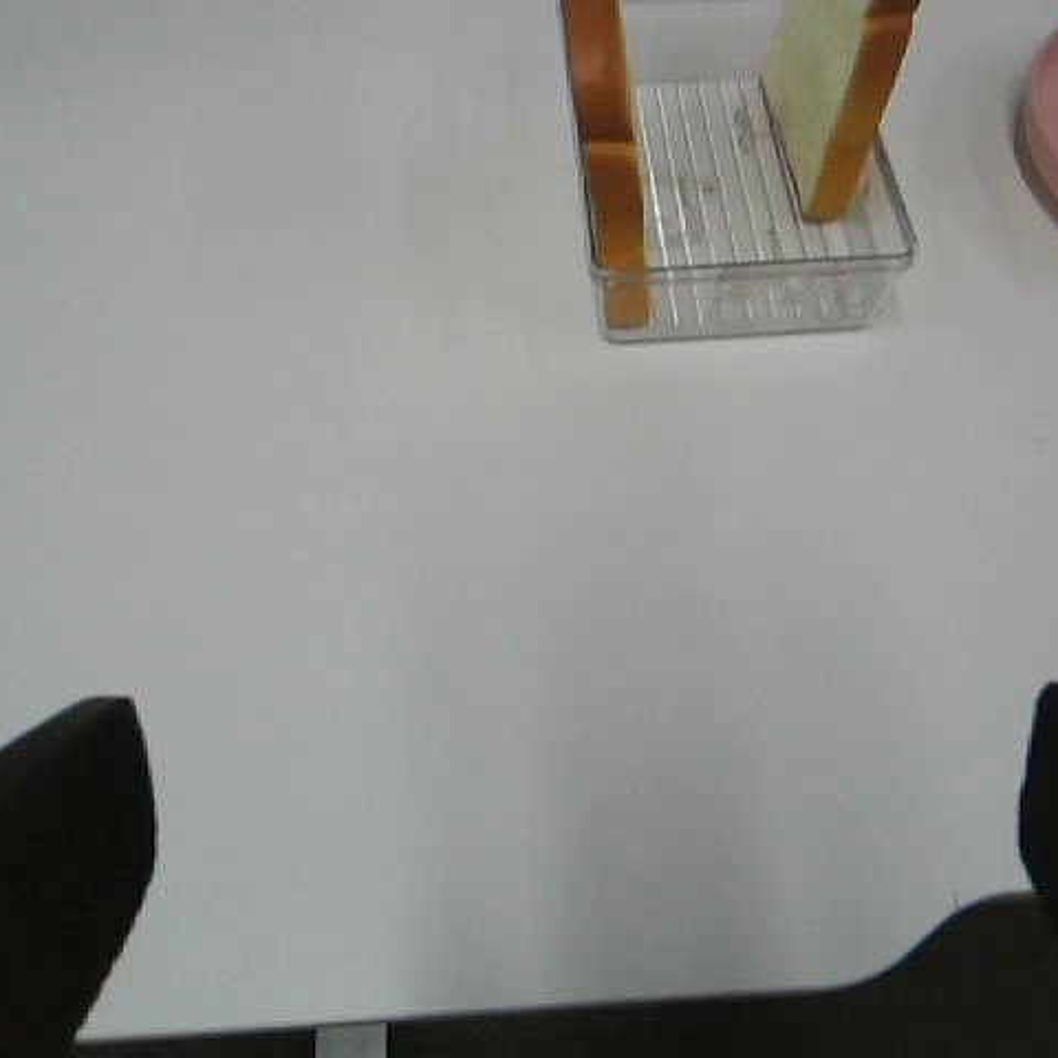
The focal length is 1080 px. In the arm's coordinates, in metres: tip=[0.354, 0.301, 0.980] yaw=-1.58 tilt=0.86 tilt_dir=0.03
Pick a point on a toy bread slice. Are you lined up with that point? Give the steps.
Toy bread slice: at (613, 164)
Where the gripper would land, going straight down: (594, 962)
Gap right in the image ≈ 0.007 m
Gap up in the image ≈ 0.265 m
Image right, in the arm's axes = (cos(yaw), sin(yaw)) = (cos(-1.58), sin(-1.58)) = (-0.009, -1.000)
Image up, in the arm's axes = (-sin(yaw), cos(yaw)) = (1.000, -0.009)
Move = gap right × image right + gap up × image up = 0.007 × (-0.009, -1.000) + 0.265 × (1.000, -0.009) = (0.265, -0.009) m
Goal = tip + move = (0.354, 0.301) + (0.265, -0.009) = (0.619, 0.292) m
Distance to move = √(0.265² + (-0.009)²) = 0.265 m
Lined up (within 0.02 m)? 0.265 ≥ 0.02, so no
